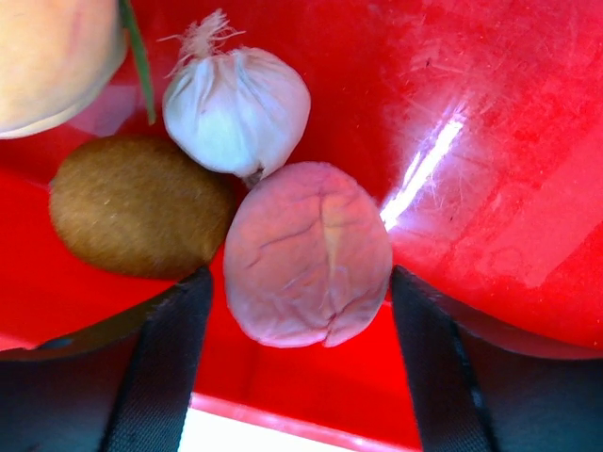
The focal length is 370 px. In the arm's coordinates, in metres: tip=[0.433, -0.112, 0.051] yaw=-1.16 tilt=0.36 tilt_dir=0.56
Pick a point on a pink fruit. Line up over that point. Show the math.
Pink fruit: at (306, 255)
Where the gripper would land: (299, 267)
Gap right in the image: about 0.005 m
Gap up in the image: about 0.023 m
Image right, in the arm's axes = (cos(yaw), sin(yaw)) = (cos(-1.16), sin(-1.16)) = (0.399, -0.917)
Image up, in the arm's axes = (-sin(yaw), cos(yaw)) = (0.917, 0.399)
Move = gap right * image right + gap up * image up = 0.005 * (0.399, -0.917) + 0.023 * (0.917, 0.399) = (0.023, 0.005) m
New position = tip + move = (0.433, -0.112) + (0.023, 0.005) = (0.456, -0.107) m
Length of the move = sqrt(0.023^2 + 0.005^2) = 0.024 m
Lined up before moving (within 0.02 m)? 0.024 >= 0.02, so no
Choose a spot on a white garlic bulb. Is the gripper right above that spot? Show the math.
White garlic bulb: at (236, 107)
Where the gripper would land: (299, 267)
Gap right in the image: about -0.017 m
Gap up in the image: about 0.065 m
Image right, in the arm's axes = (cos(yaw), sin(yaw)) = (cos(-1.16), sin(-1.16)) = (0.399, -0.917)
Image up, in the arm's axes = (-sin(yaw), cos(yaw)) = (0.917, 0.399)
Move = gap right * image right + gap up * image up = -0.017 * (0.399, -0.917) + 0.065 * (0.917, 0.399) = (0.053, 0.042) m
New position = tip + move = (0.433, -0.112) + (0.053, 0.042) = (0.486, -0.070) m
Length of the move = sqrt(0.053^2 + 0.042^2) = 0.068 m
Lined up (within 0.02 m)? 0.068 >= 0.02, so no
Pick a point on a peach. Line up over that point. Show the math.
Peach: at (52, 56)
Where the gripper would land: (299, 267)
Gap right in the image: about -0.058 m
Gap up in the image: about 0.082 m
Image right, in the arm's axes = (cos(yaw), sin(yaw)) = (cos(-1.16), sin(-1.16)) = (0.399, -0.917)
Image up, in the arm's axes = (-sin(yaw), cos(yaw)) = (0.917, 0.399)
Move = gap right * image right + gap up * image up = -0.058 * (0.399, -0.917) + 0.082 * (0.917, 0.399) = (0.052, 0.086) m
New position = tip + move = (0.433, -0.112) + (0.052, 0.086) = (0.485, -0.026) m
Length of the move = sqrt(0.052^2 + 0.086^2) = 0.100 m
Lined up before moving (within 0.02 m)? 0.100 >= 0.02, so no
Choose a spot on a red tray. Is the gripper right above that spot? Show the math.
Red tray: at (490, 169)
Where the gripper would land: (299, 267)
Gap right in the image: about 0.079 m
Gap up in the image: about 0.032 m
Image right, in the arm's axes = (cos(yaw), sin(yaw)) = (cos(-1.16), sin(-1.16)) = (0.399, -0.917)
Image up, in the arm's axes = (-sin(yaw), cos(yaw)) = (0.917, 0.399)
Move = gap right * image right + gap up * image up = 0.079 * (0.399, -0.917) + 0.032 * (0.917, 0.399) = (0.061, -0.060) m
New position = tip + move = (0.433, -0.112) + (0.061, -0.060) = (0.494, -0.172) m
Length of the move = sqrt(0.061^2 + (-0.060)^2) = 0.086 m
Lined up (within 0.02 m)? 0.086 >= 0.02, so no
